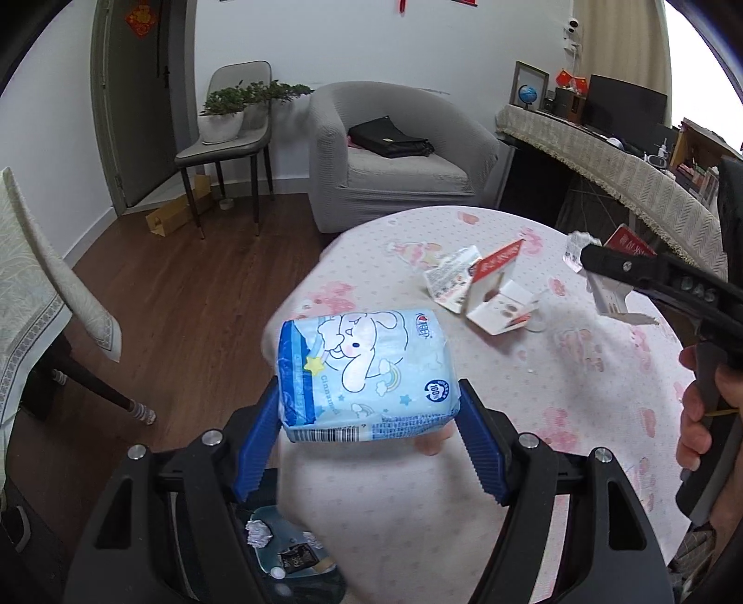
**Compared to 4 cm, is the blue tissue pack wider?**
Yes.

